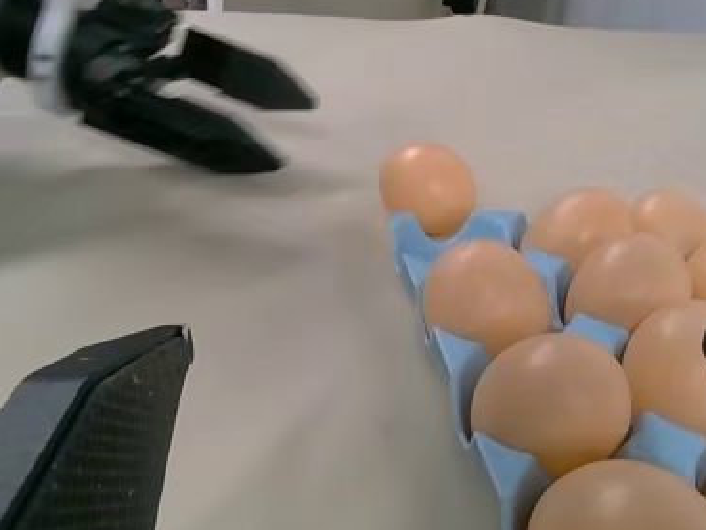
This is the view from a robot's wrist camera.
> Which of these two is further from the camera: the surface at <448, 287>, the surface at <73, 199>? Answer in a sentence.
The surface at <73, 199> is deeper.
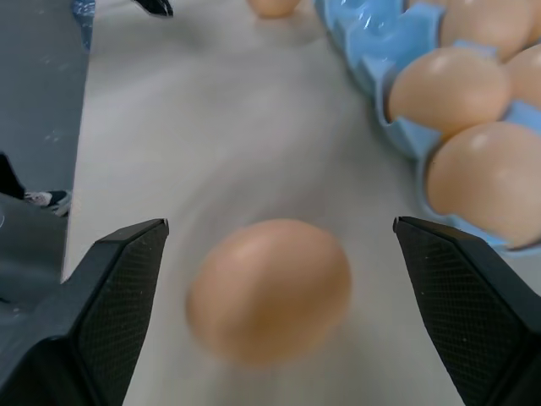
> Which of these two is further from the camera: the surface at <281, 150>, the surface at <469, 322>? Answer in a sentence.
The surface at <281, 150> is deeper.
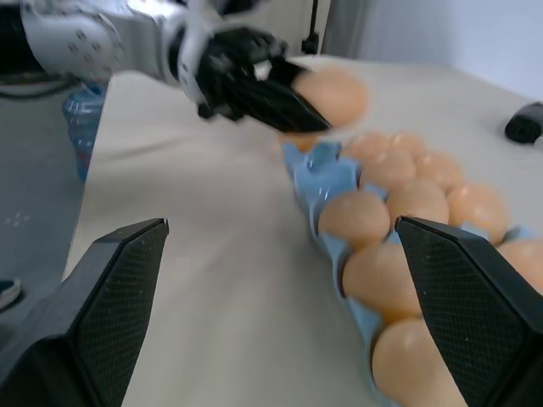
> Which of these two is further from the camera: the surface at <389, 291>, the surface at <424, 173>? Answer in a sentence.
The surface at <424, 173> is deeper.
